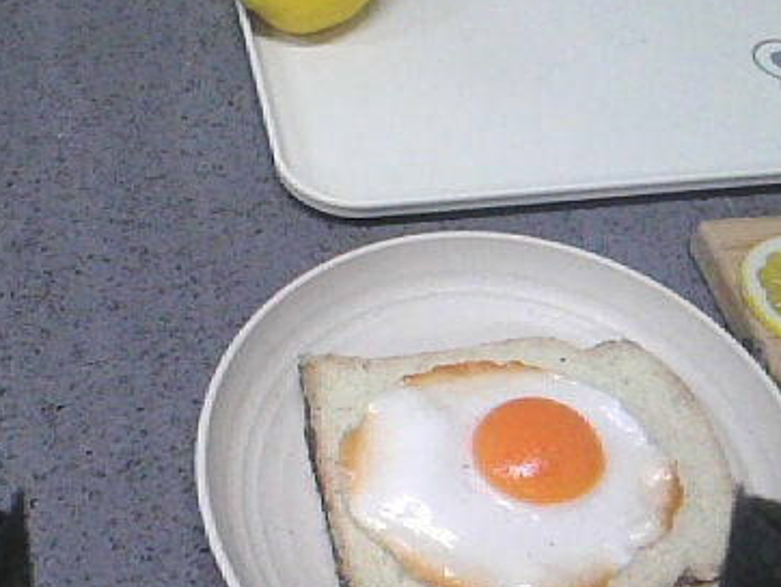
Prompt: Give your best guess for how wide the egg at (510, 482) is. Report lengths in cm.
Response: 8.9

Prompt: what depth is the egg at (510, 482) at
Report lengths in cm.
Response: 32.4

